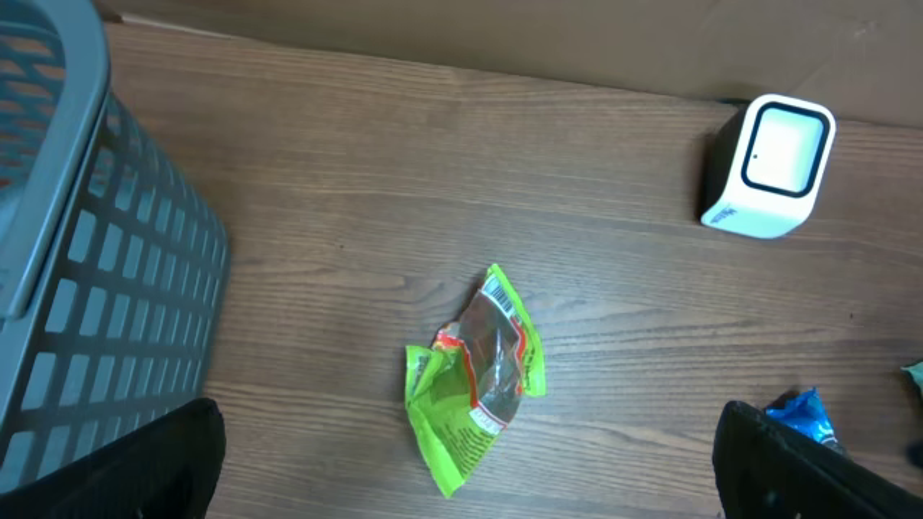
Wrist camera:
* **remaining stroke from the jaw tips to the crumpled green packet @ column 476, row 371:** 251 mm.
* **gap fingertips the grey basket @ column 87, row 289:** 262 mm.
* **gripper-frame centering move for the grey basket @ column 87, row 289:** 207 mm left, then 54 mm down.
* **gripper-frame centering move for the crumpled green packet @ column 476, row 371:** 11 mm right, then 191 mm down.
